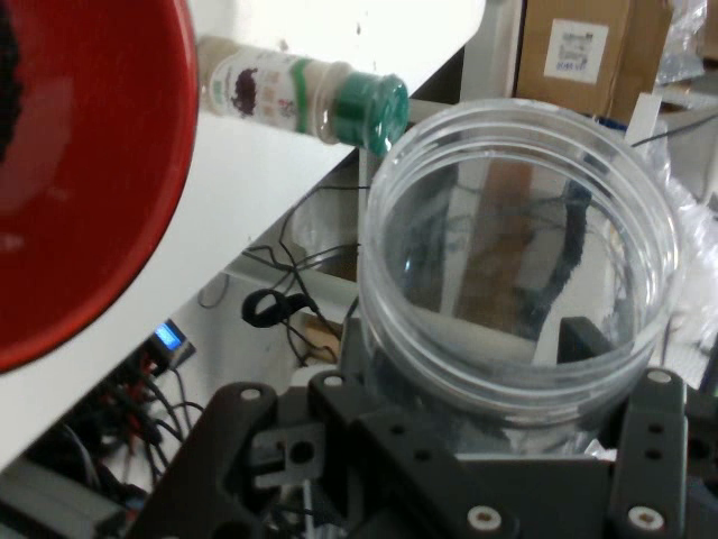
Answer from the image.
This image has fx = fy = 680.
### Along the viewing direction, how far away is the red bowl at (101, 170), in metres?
0.246 m

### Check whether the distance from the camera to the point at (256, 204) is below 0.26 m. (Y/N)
N

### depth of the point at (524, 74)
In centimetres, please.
130.5 cm

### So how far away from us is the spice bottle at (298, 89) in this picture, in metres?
0.309 m

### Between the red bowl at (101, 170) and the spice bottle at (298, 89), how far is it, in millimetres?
102 mm

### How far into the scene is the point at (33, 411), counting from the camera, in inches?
11.7 in

